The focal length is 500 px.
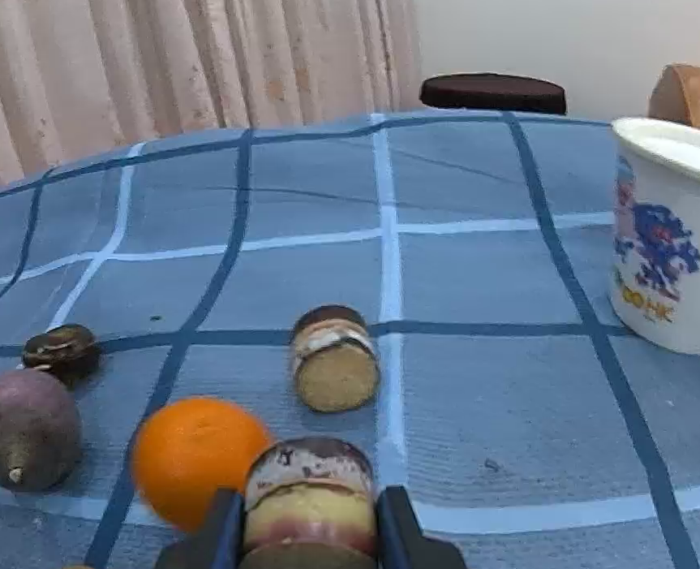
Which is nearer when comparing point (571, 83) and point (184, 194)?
point (184, 194)

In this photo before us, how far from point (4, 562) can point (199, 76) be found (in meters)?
1.438

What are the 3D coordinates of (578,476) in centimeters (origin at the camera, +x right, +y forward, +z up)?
(8.4, 15.6, -6.5)

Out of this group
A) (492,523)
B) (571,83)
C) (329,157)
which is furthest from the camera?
(571,83)

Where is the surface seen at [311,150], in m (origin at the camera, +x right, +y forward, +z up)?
(-0.027, 0.369, 0.103)

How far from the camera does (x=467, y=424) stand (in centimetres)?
18.1

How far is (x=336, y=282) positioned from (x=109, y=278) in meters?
0.160

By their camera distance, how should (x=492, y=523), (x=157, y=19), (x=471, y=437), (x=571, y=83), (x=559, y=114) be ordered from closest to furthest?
(x=492, y=523), (x=471, y=437), (x=157, y=19), (x=559, y=114), (x=571, y=83)

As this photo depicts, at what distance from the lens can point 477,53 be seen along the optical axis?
226.2 centimetres

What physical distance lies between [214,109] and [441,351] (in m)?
1.420

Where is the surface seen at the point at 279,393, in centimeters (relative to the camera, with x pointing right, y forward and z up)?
(-3.0, 20.7, -4.6)

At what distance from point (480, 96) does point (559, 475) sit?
1933mm

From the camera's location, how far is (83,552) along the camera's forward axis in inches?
5.56

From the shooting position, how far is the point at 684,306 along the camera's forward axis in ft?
0.641

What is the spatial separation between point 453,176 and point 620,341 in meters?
0.168

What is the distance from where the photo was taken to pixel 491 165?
13.30 inches

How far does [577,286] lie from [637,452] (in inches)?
4.66

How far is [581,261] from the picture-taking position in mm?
281

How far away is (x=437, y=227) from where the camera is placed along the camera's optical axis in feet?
1.047

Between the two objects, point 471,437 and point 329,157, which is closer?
point 471,437

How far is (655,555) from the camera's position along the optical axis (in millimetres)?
123

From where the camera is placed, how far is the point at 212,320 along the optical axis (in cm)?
26.0

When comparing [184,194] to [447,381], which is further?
[184,194]
